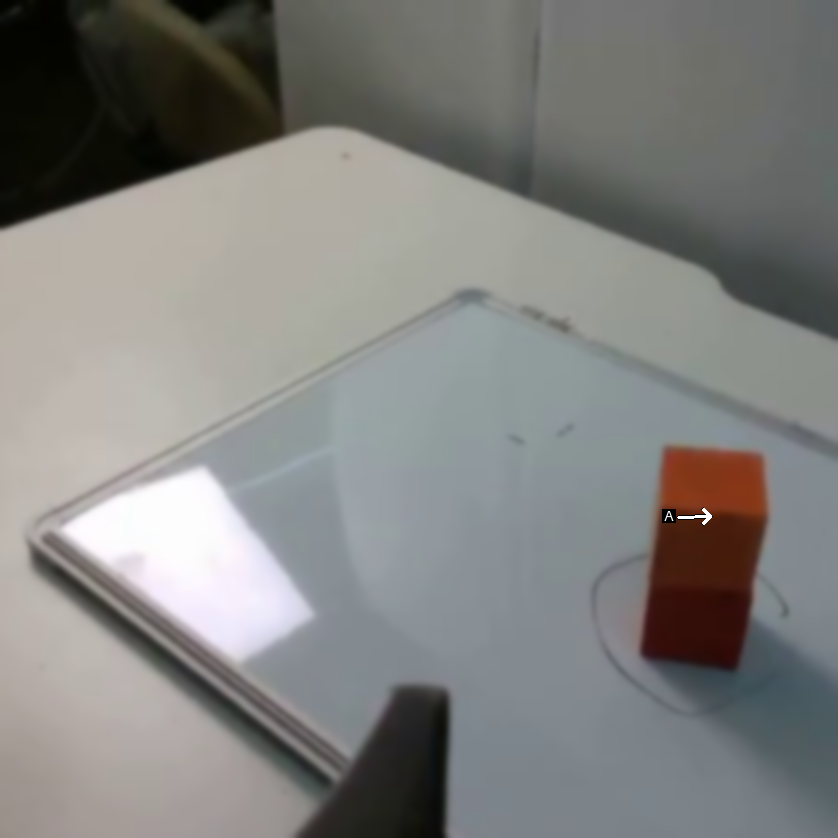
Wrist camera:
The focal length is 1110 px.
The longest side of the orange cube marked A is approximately eleven centimetres.
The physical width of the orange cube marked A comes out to five centimetres.
